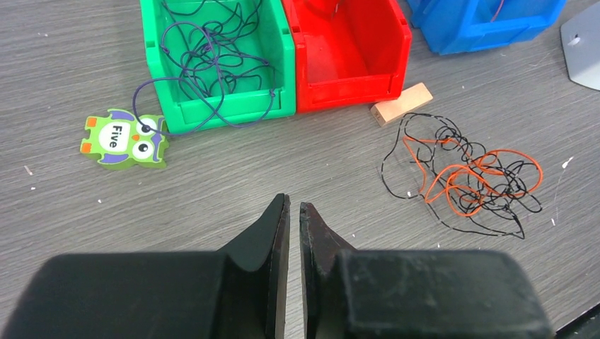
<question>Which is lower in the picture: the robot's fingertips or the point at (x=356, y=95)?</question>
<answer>the robot's fingertips</answer>
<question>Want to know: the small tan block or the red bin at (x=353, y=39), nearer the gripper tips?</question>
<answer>the small tan block</answer>
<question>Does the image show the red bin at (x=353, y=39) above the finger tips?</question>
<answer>yes</answer>
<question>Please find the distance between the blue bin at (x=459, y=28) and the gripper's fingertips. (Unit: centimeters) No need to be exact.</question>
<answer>approx. 32 cm</answer>
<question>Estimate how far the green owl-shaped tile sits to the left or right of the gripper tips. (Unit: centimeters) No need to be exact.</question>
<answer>left by 16 cm</answer>
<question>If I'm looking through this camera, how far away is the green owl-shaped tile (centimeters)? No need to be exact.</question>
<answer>approx. 27 cm</answer>
